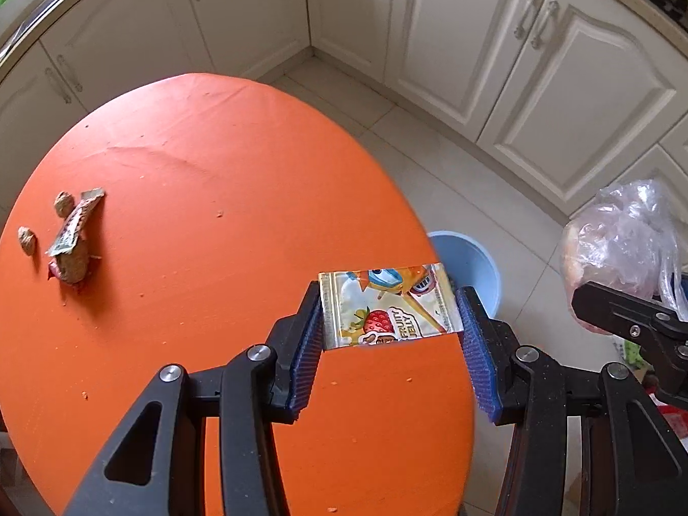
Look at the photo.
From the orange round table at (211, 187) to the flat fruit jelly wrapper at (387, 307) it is 198 millimeters.
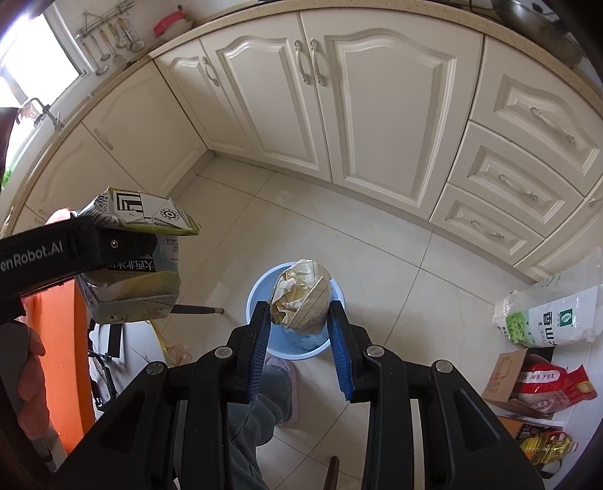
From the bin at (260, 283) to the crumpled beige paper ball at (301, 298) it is 501 millimeters.
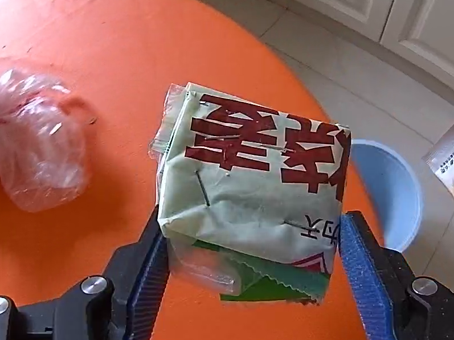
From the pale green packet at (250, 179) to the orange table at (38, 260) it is 181 millimeters.
